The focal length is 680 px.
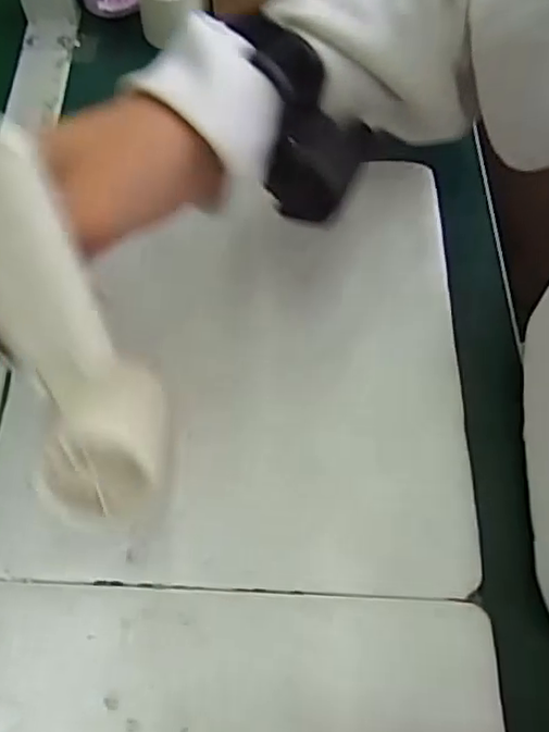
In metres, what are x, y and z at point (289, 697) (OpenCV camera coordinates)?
(0.005, 0.147, 0.318)

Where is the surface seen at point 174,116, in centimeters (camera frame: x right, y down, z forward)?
(-4.2, -10.4, 27.5)

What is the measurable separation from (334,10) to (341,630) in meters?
0.295

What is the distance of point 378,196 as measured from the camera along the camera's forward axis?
44.7cm

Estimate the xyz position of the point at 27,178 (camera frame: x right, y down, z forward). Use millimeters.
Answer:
(-87, -66, 230)

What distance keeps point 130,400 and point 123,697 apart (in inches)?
5.43

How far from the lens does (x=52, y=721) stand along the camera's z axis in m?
0.309

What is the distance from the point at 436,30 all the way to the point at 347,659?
0.994ft

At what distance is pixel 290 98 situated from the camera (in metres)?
0.306

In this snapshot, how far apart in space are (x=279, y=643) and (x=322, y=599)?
0.093 ft

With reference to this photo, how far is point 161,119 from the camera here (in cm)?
27.4

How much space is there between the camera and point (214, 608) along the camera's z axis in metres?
0.334

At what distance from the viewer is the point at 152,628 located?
1.077ft

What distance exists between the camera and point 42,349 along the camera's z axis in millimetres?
262

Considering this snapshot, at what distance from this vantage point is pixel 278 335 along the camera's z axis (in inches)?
15.27

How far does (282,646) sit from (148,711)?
6.6cm

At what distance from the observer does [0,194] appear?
23.0 centimetres
